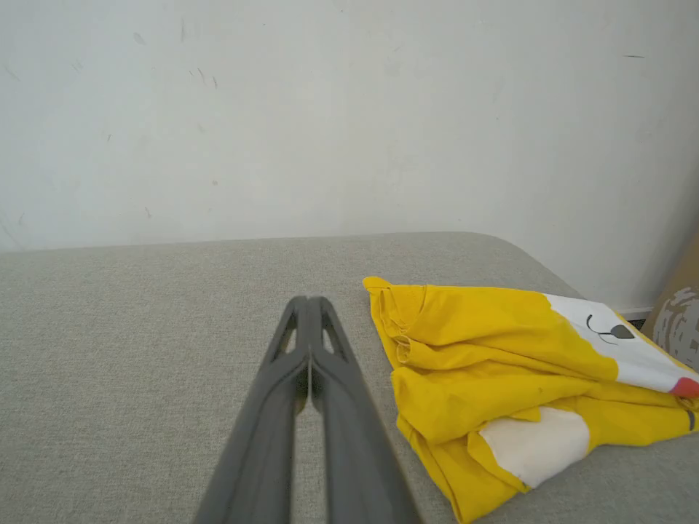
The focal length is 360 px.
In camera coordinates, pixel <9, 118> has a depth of 488 mm.
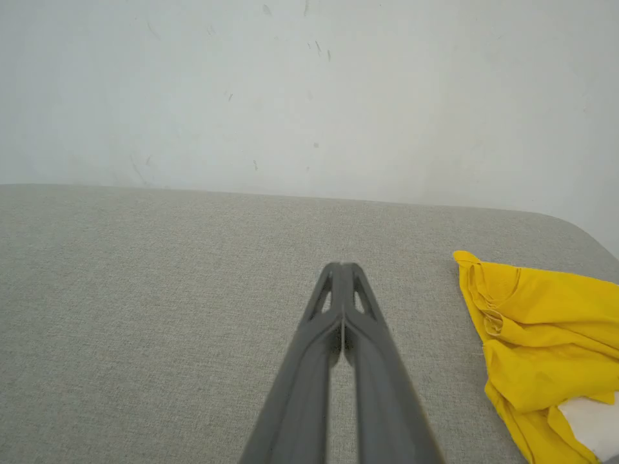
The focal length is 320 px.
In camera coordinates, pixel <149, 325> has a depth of 281 mm.
